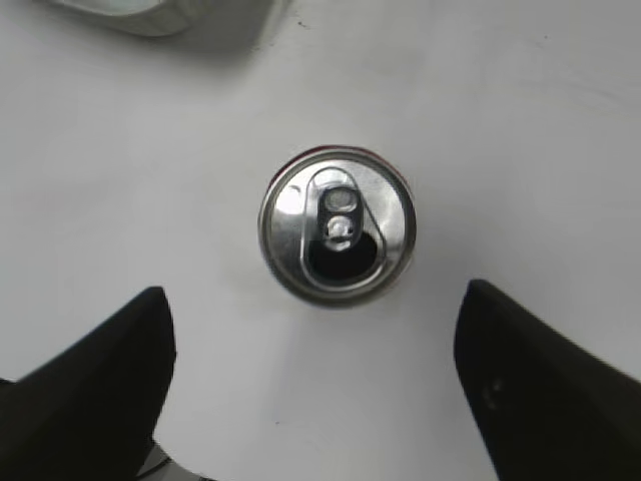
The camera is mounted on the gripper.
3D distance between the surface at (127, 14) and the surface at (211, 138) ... 99 mm.
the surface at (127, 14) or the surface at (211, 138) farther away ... The surface at (211, 138).
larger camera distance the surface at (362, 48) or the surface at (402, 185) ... The surface at (362, 48).
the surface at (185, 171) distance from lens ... 293 mm.
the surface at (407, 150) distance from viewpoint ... 297 mm.
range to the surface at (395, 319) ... 311 mm.
